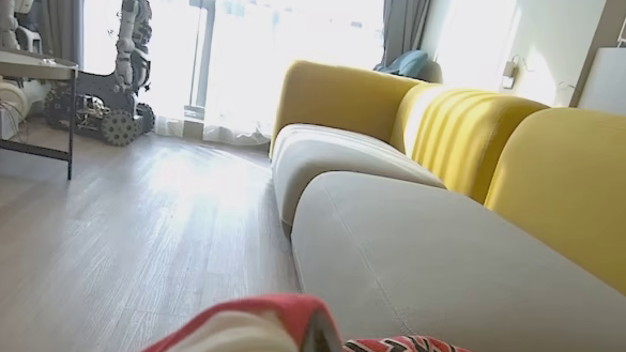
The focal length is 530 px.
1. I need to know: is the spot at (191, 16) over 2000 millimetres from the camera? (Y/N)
Y
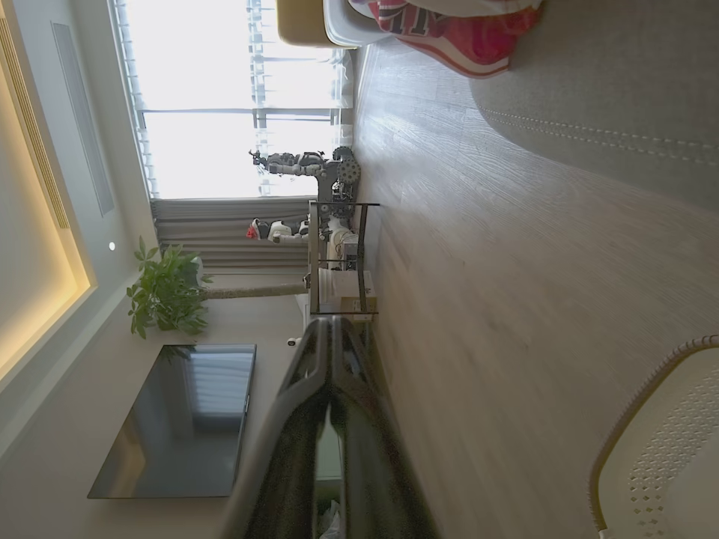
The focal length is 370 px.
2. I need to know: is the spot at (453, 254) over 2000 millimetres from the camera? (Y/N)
N
